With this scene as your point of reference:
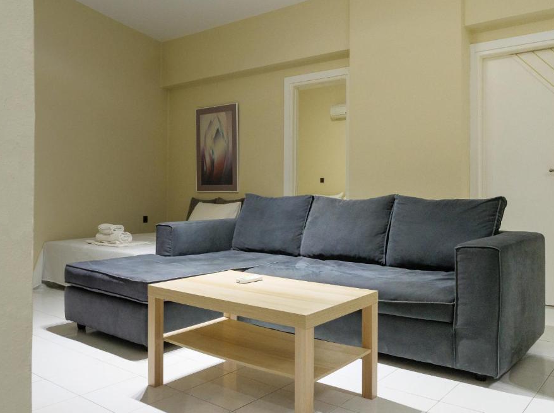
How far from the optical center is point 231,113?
18.9 ft

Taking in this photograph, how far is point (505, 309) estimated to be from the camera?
227 cm

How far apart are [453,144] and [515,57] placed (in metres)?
0.90

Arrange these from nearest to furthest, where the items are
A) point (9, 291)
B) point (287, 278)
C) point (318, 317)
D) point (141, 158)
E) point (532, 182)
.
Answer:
point (9, 291), point (318, 317), point (287, 278), point (532, 182), point (141, 158)

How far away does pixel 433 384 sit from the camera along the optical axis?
2.33m

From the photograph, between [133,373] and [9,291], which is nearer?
[9,291]

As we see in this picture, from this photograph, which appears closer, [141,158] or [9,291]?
[9,291]

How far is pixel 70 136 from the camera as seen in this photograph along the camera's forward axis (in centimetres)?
540

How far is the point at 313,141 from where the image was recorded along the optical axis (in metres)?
7.16

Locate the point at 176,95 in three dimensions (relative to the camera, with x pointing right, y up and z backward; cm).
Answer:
(-133, 147, -643)

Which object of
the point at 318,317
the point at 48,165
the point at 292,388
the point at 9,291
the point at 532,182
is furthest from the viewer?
the point at 48,165

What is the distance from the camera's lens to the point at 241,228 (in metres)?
4.10

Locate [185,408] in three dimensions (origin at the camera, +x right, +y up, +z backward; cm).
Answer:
(-39, -86, -208)

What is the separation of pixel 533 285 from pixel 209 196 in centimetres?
411

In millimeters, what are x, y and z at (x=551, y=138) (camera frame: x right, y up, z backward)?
(2228, 550, -3830)

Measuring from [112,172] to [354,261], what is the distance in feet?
11.8

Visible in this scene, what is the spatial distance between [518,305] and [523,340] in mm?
213

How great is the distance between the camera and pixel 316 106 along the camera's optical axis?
7246mm

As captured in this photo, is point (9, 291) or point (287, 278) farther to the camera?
point (287, 278)

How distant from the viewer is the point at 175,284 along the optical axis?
2395 millimetres

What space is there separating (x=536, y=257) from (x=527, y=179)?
1508mm

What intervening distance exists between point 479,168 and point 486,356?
7.36 feet

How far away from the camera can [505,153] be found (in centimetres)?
404
